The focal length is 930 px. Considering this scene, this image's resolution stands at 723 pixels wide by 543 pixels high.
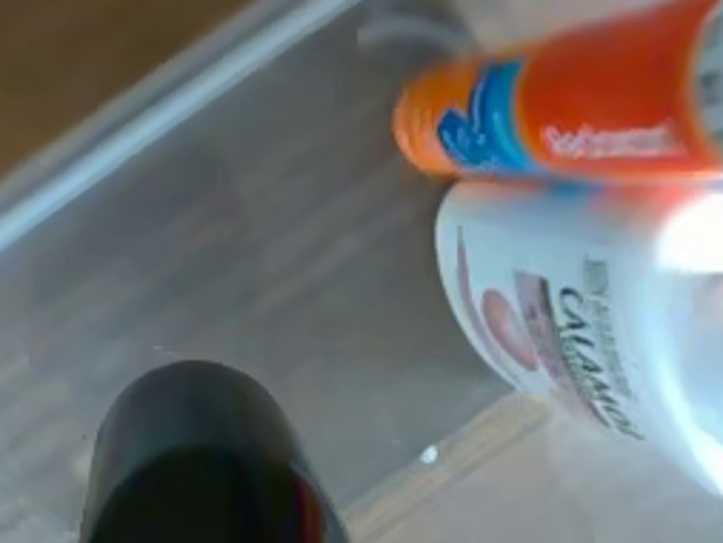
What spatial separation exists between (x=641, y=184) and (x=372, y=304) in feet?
0.333

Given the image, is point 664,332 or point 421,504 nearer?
point 664,332

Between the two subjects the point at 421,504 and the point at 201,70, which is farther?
the point at 421,504

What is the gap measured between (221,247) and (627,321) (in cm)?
11.2

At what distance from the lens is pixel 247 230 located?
9.52 inches

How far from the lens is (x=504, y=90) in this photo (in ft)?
0.590

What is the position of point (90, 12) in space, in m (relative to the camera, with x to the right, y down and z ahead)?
(-0.067, -0.064, 0.226)

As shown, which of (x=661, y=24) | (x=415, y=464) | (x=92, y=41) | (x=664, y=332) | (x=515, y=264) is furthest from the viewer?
(x=415, y=464)

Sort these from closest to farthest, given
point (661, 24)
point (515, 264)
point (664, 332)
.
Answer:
point (661, 24)
point (664, 332)
point (515, 264)

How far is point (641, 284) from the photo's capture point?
0.527ft

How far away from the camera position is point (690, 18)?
127 millimetres

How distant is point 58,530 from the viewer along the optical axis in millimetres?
240

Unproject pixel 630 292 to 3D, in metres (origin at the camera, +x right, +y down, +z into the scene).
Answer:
(0.044, 0.004, 0.163)

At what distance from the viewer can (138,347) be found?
0.784ft

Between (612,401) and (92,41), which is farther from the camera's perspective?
(92,41)

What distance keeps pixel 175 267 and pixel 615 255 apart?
116 mm

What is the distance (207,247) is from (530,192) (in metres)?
0.084

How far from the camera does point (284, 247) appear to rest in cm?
24.5

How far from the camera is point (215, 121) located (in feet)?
0.775

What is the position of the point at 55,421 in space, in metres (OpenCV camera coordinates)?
(-0.081, 0.040, 0.236)

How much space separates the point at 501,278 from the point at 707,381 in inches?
2.61

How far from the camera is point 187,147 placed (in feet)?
0.772

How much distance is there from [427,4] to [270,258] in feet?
0.250
